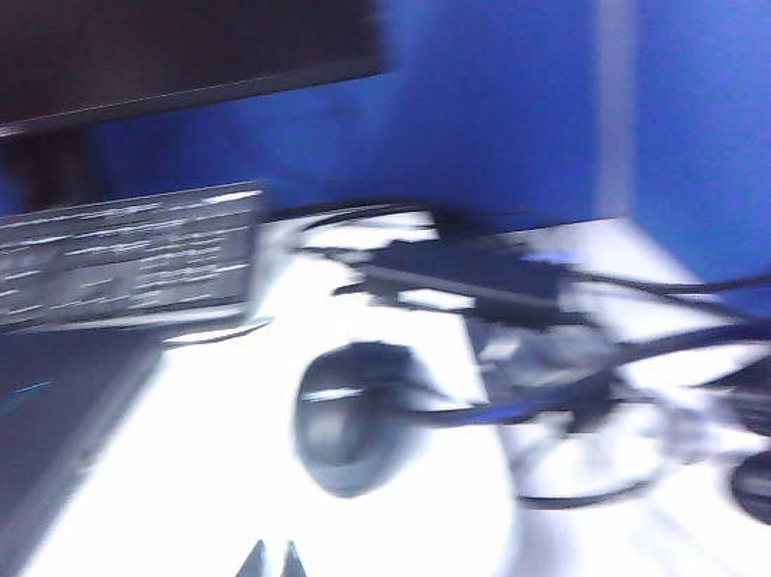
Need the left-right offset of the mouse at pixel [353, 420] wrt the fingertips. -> right: 15 millimetres
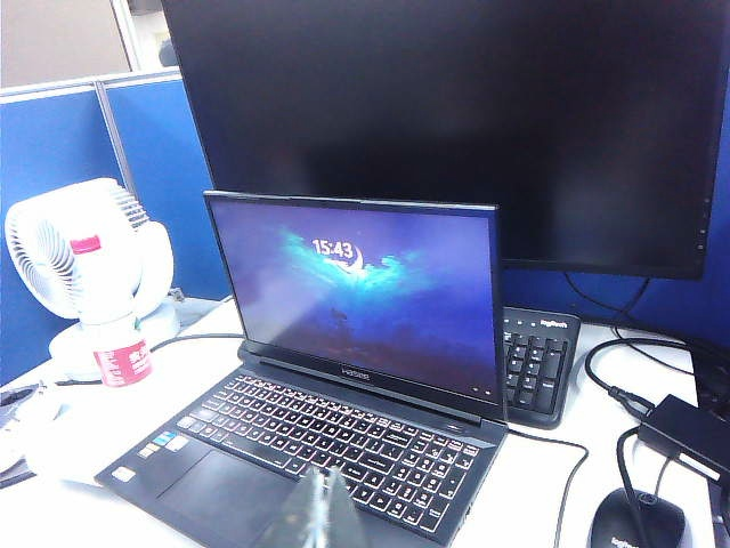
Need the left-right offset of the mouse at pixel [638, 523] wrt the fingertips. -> right: 204 millimetres
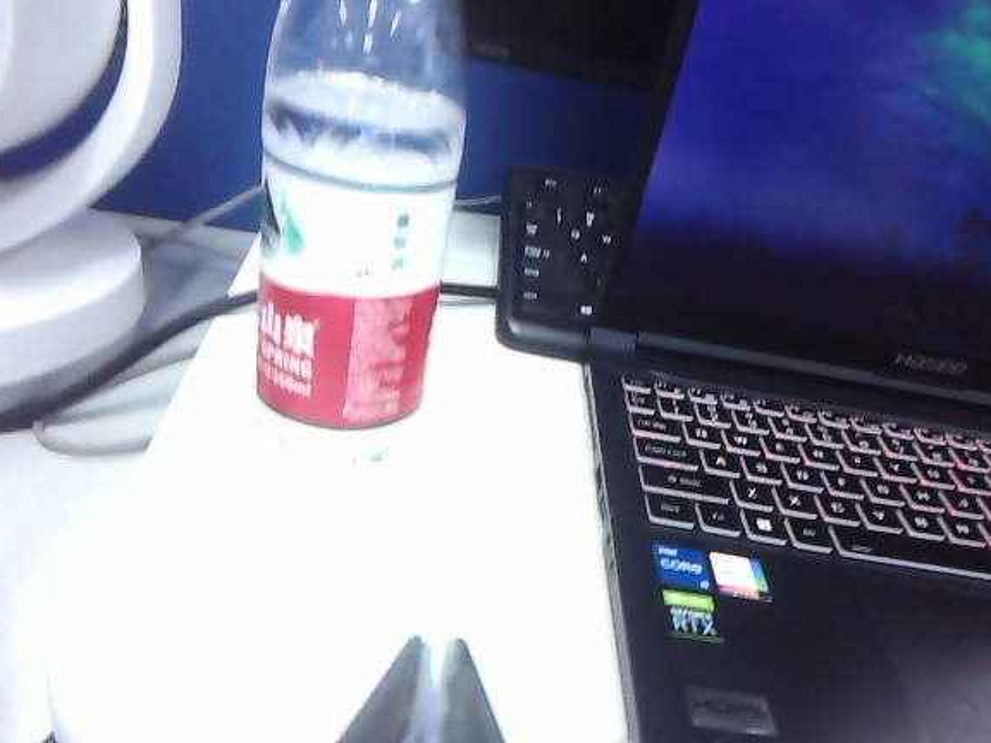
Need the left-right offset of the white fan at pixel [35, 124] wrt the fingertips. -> left: 209 millimetres
